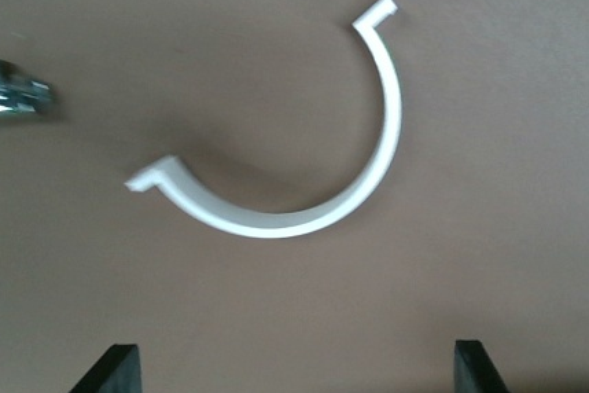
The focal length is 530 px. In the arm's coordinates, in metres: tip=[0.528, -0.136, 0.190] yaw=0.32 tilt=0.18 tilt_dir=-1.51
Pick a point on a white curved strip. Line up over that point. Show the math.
White curved strip: pixel (353, 194)
Where the gripper would land: (330, 175)
Offset right in the picture ≈ 0.015 m
Offset up in the picture ≈ -0.008 m
Picture right, in the arm's axes = (cos(yaw), sin(yaw)) = (cos(0.32), sin(0.32)) = (0.949, 0.315)
Picture up, in the arm's axes = (-sin(yaw), cos(yaw)) = (-0.315, 0.949)
Move = offset right × picture right + offset up × picture up = 0.015 × (0.949, 0.315) + (-0.008) × (-0.315, 0.949) = (0.017, -0.003) m
Target = tip + move = (0.528, -0.136) + (0.017, -0.003) = (0.545, -0.139) m
Length of the move = √(0.017² + (-0.003)²) = 0.017 m
Lined up already (within 0.02 m)? 0.017 < 0.02, so yes
